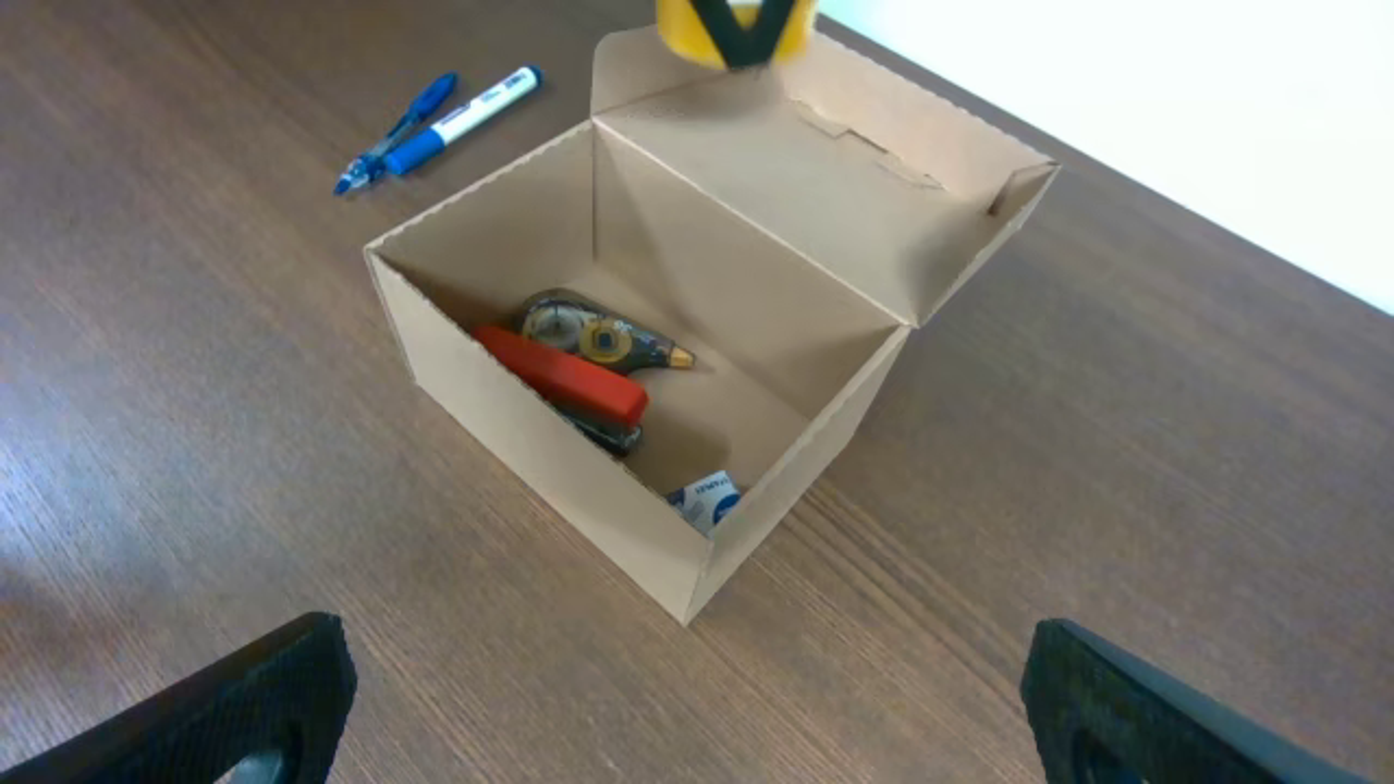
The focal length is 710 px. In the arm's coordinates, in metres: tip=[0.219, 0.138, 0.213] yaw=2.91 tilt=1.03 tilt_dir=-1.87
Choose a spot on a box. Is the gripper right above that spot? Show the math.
Box: at (772, 205)
Going straight down, the gripper lands: below the picture
Offset right in the picture ≈ 0.051 m
Offset up in the picture ≈ 0.239 m
Picture right, in the arm's axes = (cos(yaw), sin(yaw)) = (cos(2.91), sin(2.91)) = (-0.973, 0.230)
Picture up, in the arm's axes = (-sin(yaw), cos(yaw)) = (-0.230, -0.973)
Move = offset right * picture right + offset up * picture up = 0.051 * (-0.973, 0.230) + 0.239 * (-0.230, -0.973) = (-0.105, -0.221) m
Goal = tip + move = (0.219, 0.138) + (-0.105, -0.221) = (0.114, -0.083) m
Distance to move = sqrt((-0.105)^2 + (-0.221)^2) = 0.245 m
Lined up (within 0.02 m)? 0.245 >= 0.02, so no
